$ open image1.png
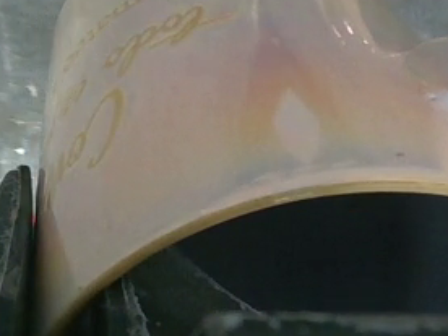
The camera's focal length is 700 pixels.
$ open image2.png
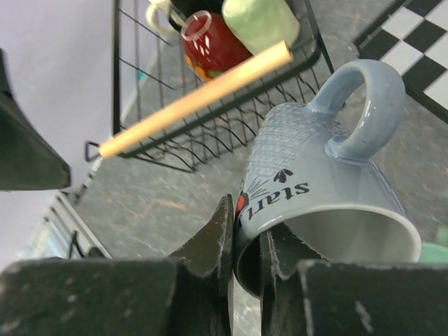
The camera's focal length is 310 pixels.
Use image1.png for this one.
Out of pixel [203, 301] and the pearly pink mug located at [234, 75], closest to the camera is pixel [203, 301].
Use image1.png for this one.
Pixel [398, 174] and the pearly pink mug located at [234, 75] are 0.029 m apart.
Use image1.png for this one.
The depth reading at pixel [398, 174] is 0.090 m.
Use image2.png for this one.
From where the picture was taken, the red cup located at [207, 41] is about 0.472 m away.
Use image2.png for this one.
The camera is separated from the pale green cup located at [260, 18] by 0.417 m.
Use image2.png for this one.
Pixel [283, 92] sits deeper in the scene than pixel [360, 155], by 0.361 m.
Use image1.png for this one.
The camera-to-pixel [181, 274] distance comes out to 0.092 m.
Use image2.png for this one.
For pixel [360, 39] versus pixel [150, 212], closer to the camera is pixel [360, 39].
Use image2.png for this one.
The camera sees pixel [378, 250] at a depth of 0.131 m.
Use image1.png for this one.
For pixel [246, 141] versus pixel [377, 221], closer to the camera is pixel [246, 141].
